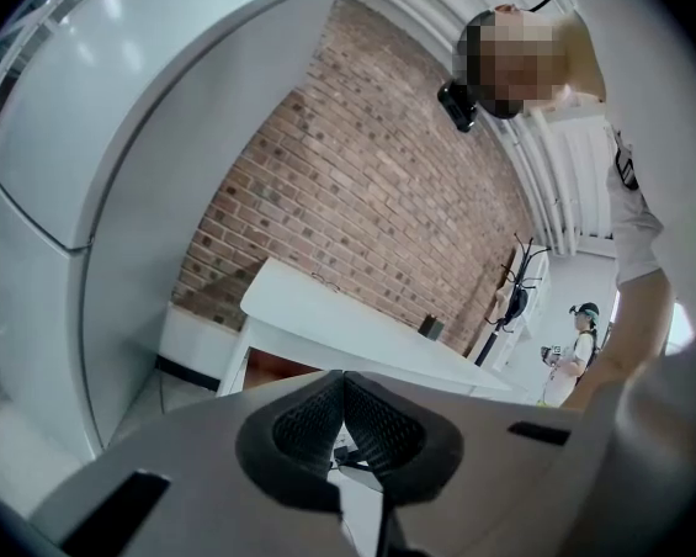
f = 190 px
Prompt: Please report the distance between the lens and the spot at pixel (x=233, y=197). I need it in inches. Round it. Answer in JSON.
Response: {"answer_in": 26}

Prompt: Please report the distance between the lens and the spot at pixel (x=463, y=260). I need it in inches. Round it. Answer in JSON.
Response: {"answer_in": 49}

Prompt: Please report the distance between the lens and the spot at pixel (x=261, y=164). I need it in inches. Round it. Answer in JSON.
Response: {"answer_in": 26}

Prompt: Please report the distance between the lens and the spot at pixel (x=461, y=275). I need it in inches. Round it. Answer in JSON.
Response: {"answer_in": 50}

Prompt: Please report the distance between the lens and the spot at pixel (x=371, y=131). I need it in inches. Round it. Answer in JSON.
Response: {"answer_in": 31}

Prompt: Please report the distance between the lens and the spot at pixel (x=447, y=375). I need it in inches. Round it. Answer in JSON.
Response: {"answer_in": 17}

